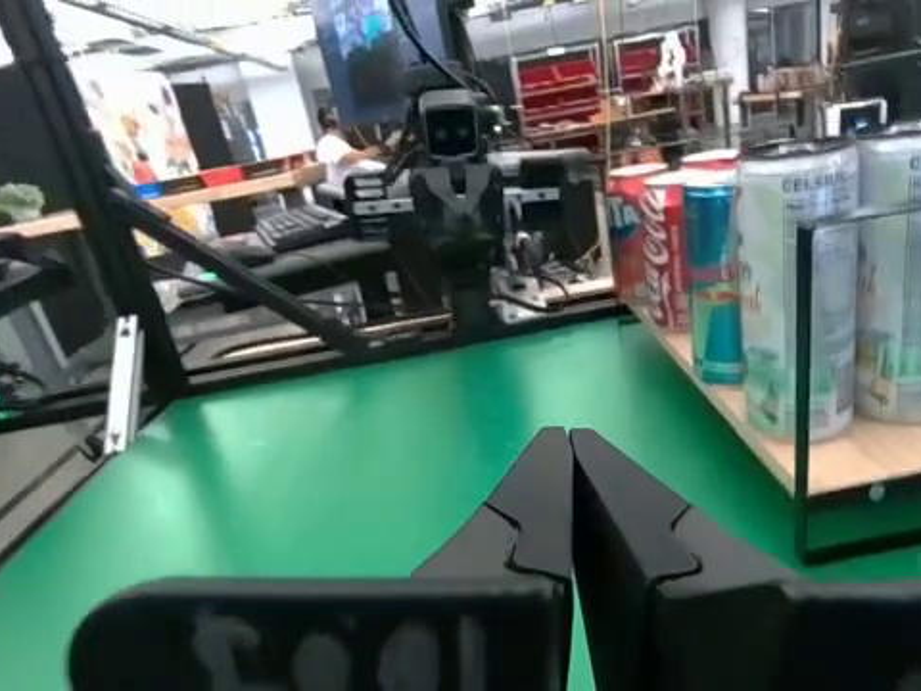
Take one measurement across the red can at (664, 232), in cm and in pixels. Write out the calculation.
Actual size ~ 12.8 cm
Endpoints: (662, 174), (668, 329)
Size in pixels = sqrt((668 - 662)**2 + (329 - 174)**2) = 155 px
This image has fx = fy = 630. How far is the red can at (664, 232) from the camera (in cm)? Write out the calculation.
Distance = focal length * actual size / size in pixels = 630 * 12.8 / 155 = 52.0 cm
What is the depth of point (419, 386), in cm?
63.6
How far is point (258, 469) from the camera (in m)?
0.53
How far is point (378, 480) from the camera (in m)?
0.47
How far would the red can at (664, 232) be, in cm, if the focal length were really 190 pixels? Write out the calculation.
Distance = focal length * actual size / size in pixels = 190 * 12.8 / 155 = 15.7 cm
